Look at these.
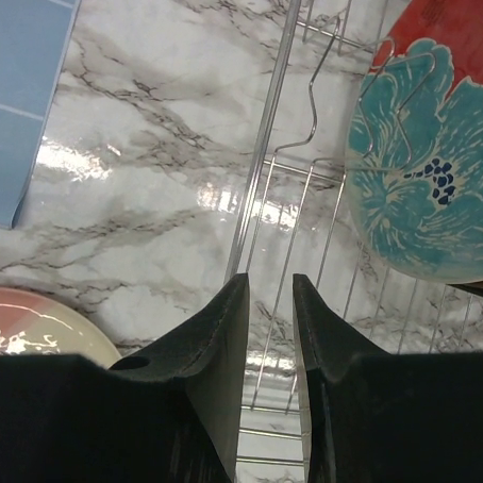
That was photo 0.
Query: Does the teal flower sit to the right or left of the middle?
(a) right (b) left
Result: a
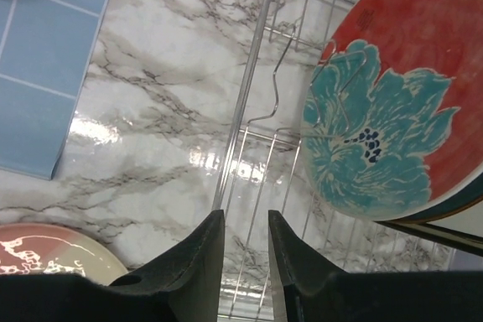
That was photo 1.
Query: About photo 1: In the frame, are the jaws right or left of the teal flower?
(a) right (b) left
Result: b
